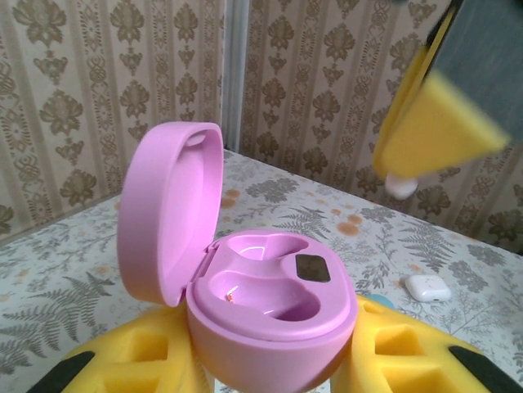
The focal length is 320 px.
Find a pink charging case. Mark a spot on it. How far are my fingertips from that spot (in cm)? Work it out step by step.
Where the fingertips would meet: pixel (270, 313), depth ~ 9.4 cm
Pink charging case: pixel (270, 295), depth ~ 7.7 cm
Ahead = object depth - fingertip depth = 7.7 - 9.4 = -1.7 cm
Right of the fingertips ~ 0.0 cm
Down from the fingertips ~ -1.1 cm
Straight-line distance = sqrt(ahead**2 + right**2 + down**2) = sqrt((-1.7)**2 + 0.0**2 + (-1.1)**2) = 2.0 cm
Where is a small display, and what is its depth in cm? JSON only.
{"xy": [311, 266], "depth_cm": 8.5}
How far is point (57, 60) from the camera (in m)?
0.477
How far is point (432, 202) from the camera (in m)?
0.685
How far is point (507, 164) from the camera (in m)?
0.586
